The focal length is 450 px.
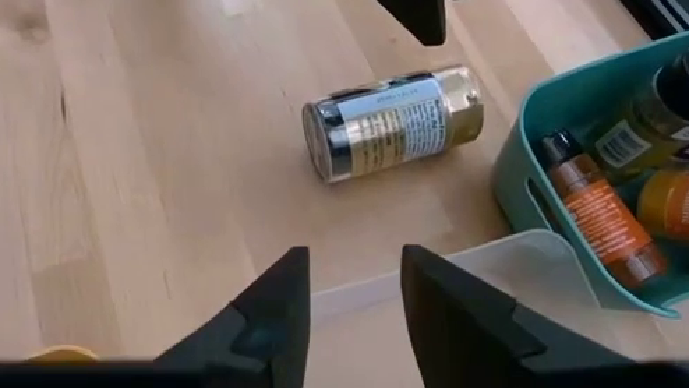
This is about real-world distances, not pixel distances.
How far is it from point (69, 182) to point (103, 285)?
8.2cm

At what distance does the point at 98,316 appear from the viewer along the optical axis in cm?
28.2

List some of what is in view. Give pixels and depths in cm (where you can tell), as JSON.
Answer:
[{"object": "jar", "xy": [394, 123], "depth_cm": 29.3}, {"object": "clear bin", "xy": [533, 277]}]

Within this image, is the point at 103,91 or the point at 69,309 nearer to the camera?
the point at 69,309

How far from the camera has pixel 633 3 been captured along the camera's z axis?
42.0cm

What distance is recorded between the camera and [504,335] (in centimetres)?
6.7

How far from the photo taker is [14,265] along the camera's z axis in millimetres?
287

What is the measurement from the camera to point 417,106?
0.969 ft

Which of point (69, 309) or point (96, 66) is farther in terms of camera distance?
point (96, 66)

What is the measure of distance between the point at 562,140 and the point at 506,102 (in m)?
0.07

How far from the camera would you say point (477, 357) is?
7.0cm

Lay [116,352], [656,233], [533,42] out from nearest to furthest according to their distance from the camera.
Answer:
[116,352], [656,233], [533,42]

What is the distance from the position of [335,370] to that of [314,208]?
0.11 m

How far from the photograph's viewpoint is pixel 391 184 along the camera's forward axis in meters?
0.34

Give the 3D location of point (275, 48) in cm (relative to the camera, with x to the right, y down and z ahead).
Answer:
(-5.7, -12.0, 37.1)

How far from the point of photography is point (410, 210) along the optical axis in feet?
1.09

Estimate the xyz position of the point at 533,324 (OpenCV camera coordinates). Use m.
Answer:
(0.028, 0.020, 0.071)

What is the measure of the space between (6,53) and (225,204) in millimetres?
225
